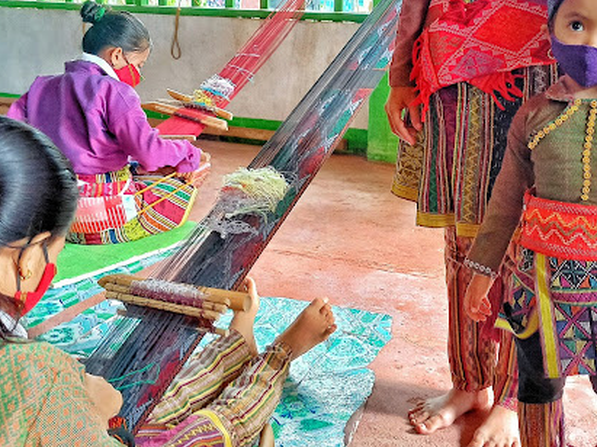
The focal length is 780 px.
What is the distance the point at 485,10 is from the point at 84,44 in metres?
1.81

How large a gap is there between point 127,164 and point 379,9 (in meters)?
1.14

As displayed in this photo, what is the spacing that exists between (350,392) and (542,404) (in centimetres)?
66

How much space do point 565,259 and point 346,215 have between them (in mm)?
2365

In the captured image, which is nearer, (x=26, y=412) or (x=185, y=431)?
(x=26, y=412)

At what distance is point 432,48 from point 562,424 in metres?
0.79

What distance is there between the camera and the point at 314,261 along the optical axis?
303cm

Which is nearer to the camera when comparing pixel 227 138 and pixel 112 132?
pixel 112 132

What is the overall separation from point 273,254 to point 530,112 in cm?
186

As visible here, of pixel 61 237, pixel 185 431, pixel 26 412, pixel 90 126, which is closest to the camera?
pixel 26 412

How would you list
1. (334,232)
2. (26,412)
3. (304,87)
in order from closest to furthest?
(26,412)
(334,232)
(304,87)

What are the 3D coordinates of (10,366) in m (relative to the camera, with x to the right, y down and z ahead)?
(-0.32, 0.16, 0.86)

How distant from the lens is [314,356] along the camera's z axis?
2.22 metres

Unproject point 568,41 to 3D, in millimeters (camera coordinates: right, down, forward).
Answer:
(431, -291, 1252)

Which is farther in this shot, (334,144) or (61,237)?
(334,144)

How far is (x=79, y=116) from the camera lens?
9.40 feet

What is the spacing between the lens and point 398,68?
5.67 feet

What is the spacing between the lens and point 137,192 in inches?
121

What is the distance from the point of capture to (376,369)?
2.16 metres

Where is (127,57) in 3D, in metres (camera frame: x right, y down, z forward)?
(-0.66, -0.64, 2.98)

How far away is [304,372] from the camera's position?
6.98 feet

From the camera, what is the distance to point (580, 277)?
1.31 m

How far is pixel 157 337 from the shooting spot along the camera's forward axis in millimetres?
1385
